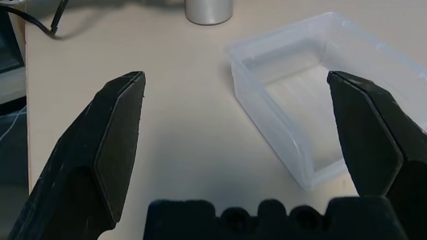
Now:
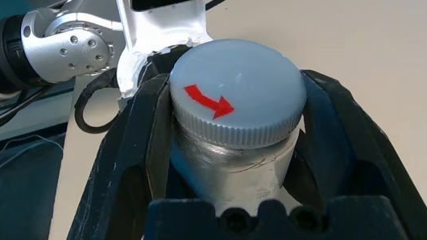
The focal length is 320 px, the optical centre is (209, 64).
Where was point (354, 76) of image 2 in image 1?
out of view
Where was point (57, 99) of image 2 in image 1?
out of view
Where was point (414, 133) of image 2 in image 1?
[321, 4]
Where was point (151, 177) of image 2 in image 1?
on the gripper
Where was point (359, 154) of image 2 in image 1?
on the gripper
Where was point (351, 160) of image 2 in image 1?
on the gripper
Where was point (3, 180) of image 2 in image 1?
out of view
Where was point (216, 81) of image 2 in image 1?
out of view
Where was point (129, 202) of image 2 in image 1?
on the gripper
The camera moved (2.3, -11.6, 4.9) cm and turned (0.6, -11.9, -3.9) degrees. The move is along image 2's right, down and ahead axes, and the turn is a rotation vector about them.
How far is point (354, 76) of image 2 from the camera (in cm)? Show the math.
In image 1: out of view, so can't triangulate
Estimated depth ≈ 35.4 cm
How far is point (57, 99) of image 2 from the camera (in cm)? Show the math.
In image 1: out of view, so can't triangulate
Estimated depth ≈ 144.9 cm
